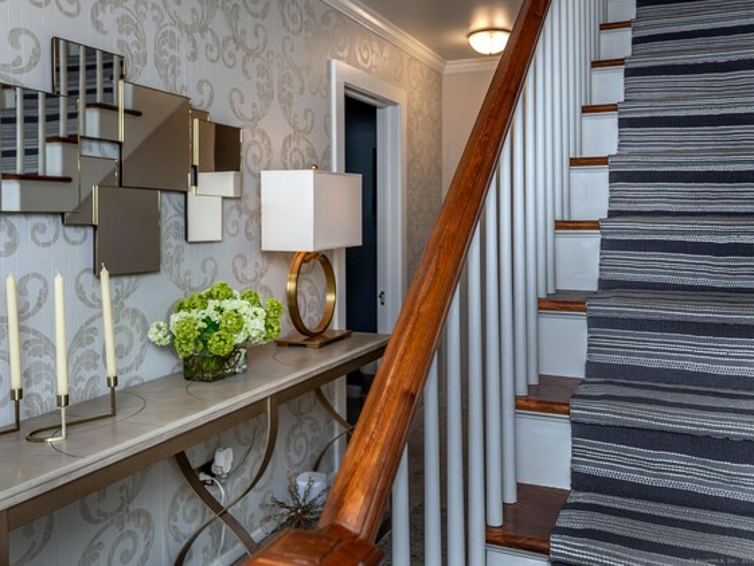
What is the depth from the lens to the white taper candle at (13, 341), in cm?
169.9
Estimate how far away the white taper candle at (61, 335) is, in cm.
173.2
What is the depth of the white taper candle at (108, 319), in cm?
188.8
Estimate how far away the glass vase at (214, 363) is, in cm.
236.7
